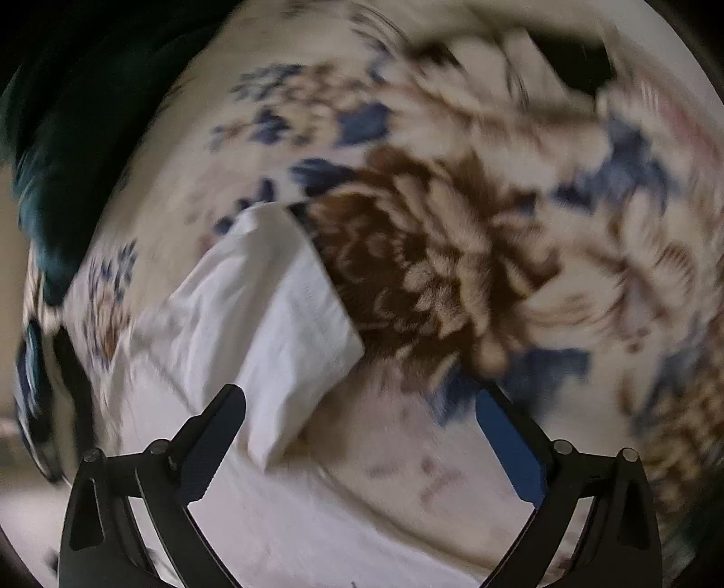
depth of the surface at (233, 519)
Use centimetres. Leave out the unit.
15.4

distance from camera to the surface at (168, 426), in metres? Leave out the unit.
0.174

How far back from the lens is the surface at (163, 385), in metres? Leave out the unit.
0.177

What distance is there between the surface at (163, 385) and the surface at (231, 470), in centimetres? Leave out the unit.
8.9

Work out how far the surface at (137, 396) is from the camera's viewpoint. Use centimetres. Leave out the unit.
19.1

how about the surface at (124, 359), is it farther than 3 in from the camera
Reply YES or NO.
YES

